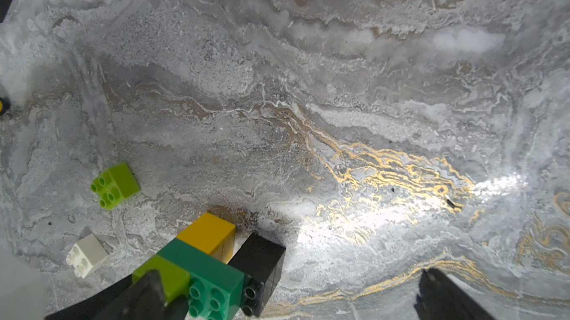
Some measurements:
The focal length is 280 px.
### Which appears later when sweeping across the photo from right to left, the yellow brick at [209, 234] or the lime green square brick at [115, 186]?
the lime green square brick

### In which direction, leftward or rightward from the camera, would a sideways sweep of the yellow brick at [209, 234] bring it into contact with the lime green square brick at [115, 186]?
leftward

